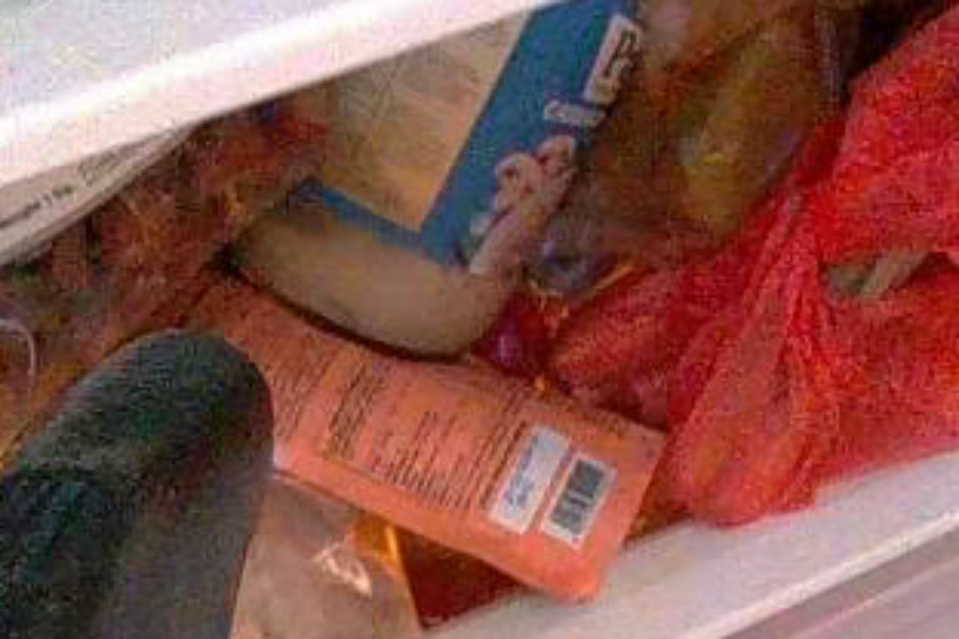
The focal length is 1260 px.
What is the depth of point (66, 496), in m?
0.07
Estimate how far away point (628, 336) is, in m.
0.34
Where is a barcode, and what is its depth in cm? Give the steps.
Location: (573, 514)
Edges: (559, 539), (597, 462)
Size in the image = sqrt((597 - 559)^2 + (539 - 462)^2) = 86 px
Physical size ≈ 2.1 cm
Depth = focal length * physical size / size in the image = 1260 * 2.1 / 86 = 30.8 cm
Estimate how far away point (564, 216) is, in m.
0.34
